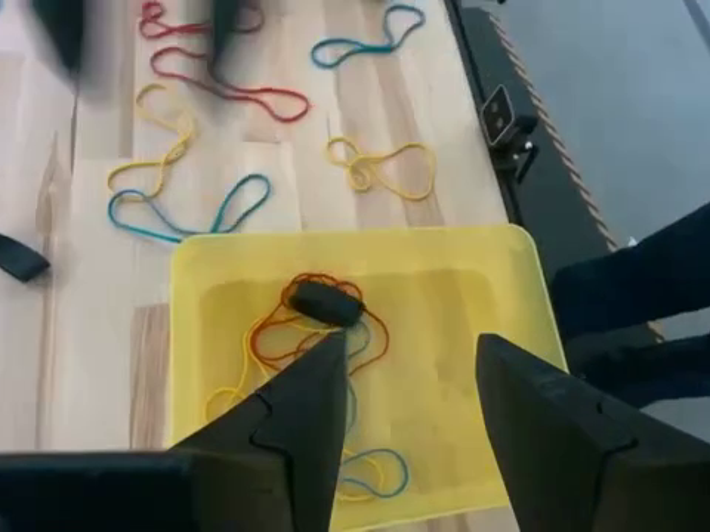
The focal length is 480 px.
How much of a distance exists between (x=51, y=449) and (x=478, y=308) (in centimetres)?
32.4

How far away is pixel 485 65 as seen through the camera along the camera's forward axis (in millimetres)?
494

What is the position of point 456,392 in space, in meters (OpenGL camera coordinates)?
(0.079, -0.099, -0.370)

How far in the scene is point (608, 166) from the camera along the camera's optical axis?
1.612 m

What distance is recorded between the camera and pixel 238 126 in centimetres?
42.8

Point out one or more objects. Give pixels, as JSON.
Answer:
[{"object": "dark band", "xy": [324, 302]}]

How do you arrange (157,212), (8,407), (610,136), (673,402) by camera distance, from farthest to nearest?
(610,136)
(673,402)
(157,212)
(8,407)

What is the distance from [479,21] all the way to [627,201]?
1.301 m

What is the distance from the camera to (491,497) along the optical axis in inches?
13.47

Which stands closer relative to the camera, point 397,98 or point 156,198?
point 156,198

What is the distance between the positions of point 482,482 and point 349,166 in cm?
28.2

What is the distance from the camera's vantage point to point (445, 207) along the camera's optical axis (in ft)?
1.422

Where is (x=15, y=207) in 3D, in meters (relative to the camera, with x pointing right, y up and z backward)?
(-0.256, 0.044, -0.367)

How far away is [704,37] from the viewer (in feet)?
6.498

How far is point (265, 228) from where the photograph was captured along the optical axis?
15.63 inches

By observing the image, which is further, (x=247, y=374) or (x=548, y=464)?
(x=247, y=374)

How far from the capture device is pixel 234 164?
1.355 feet

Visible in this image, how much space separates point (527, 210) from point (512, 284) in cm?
8.2
